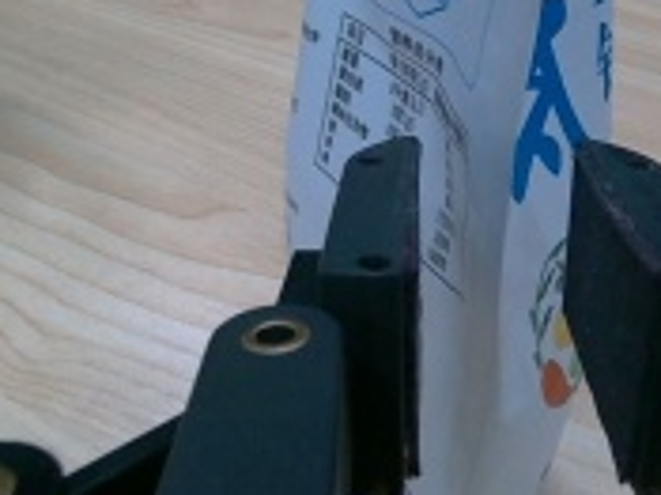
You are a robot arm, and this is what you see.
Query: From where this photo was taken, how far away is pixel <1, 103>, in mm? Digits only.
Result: 304
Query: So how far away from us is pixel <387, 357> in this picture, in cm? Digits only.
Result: 7.8
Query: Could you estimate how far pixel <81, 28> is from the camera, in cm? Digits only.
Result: 34.3
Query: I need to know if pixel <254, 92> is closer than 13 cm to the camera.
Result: No
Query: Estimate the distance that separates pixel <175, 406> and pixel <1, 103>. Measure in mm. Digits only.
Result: 153
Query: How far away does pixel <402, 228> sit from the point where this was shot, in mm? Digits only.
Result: 84
